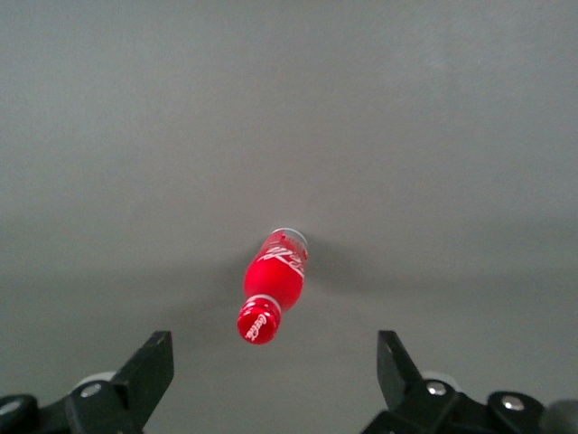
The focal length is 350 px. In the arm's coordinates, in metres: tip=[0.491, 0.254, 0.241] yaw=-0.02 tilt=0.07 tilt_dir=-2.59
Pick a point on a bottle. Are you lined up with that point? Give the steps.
Bottle: pixel (275, 273)
Spot straight below the gripper: (298, 227)
Gap right in the picture ≈ -0.013 m
Gap up in the picture ≈ -0.013 m
Picture right, in the arm's axes = (cos(yaw), sin(yaw)) = (cos(-0.02), sin(-0.02)) = (1.000, -0.020)
Picture up, in the arm's axes = (-sin(yaw), cos(yaw)) = (0.020, 1.000)
Move = gap right × picture right + gap up × picture up = -0.013 × (1.000, -0.020) + (-0.013) × (0.020, 1.000) = (-0.013, -0.013) m
Goal = tip + move = (0.491, 0.254) + (-0.013, -0.013) = (0.478, 0.241) m
Distance to move = √((-0.013)² + (-0.013)²) = 0.018 m
Lined up (within 0.02 m)? 0.018 < 0.02, so yes
